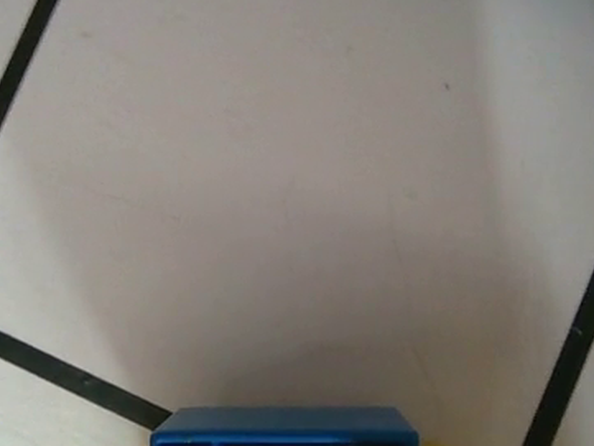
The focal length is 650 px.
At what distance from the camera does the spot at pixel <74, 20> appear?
0.108 m.

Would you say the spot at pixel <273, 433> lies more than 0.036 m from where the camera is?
Yes.

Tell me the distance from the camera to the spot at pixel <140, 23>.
0.108 m.

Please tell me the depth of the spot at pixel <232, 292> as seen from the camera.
0.102 m.

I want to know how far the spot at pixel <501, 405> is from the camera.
0.097 m.

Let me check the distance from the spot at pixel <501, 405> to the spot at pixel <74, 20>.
0.092 m.

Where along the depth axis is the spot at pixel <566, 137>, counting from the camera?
0.101 m.

